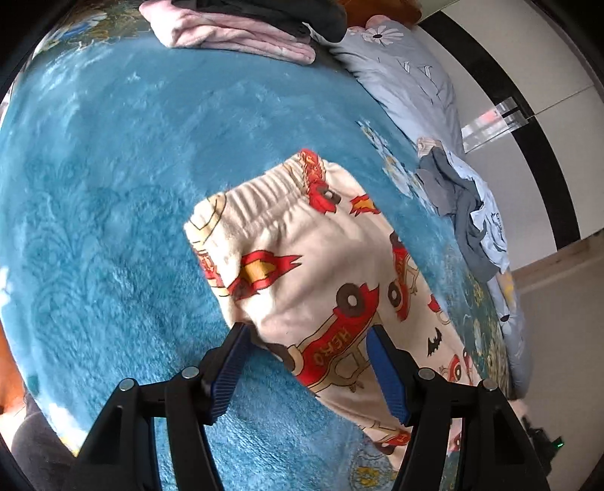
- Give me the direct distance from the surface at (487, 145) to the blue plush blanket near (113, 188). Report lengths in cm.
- About 192.9cm.
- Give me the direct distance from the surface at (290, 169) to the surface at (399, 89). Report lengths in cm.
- About 66.1cm.
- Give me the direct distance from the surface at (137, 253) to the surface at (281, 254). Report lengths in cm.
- About 7.8cm.
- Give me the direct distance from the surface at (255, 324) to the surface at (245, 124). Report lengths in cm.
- About 16.7cm.
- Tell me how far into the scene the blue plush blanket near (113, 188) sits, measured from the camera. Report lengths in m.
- About 0.094m.
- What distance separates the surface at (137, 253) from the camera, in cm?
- About 9.7cm.
